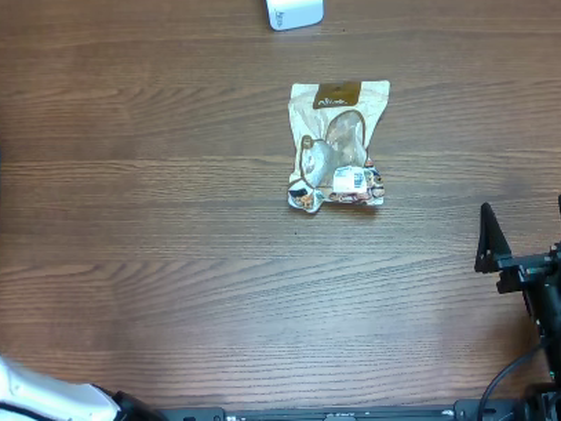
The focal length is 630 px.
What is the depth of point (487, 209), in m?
0.733
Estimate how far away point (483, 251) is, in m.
0.740
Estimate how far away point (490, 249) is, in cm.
69.8
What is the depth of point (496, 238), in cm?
70.3
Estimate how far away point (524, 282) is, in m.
0.693
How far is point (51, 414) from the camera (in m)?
0.589
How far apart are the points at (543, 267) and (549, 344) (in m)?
0.082
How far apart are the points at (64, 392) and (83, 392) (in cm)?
4.1
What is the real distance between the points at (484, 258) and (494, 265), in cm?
4.6
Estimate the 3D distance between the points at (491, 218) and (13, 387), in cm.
51.6
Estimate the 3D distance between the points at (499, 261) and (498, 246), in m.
0.019
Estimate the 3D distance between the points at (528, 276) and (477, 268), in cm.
6.8
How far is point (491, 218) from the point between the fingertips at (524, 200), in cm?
5.8
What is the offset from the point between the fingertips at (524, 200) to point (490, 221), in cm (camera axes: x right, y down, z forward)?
-5.0, 2.2, -3.0
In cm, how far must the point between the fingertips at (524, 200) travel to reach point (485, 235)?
6.4
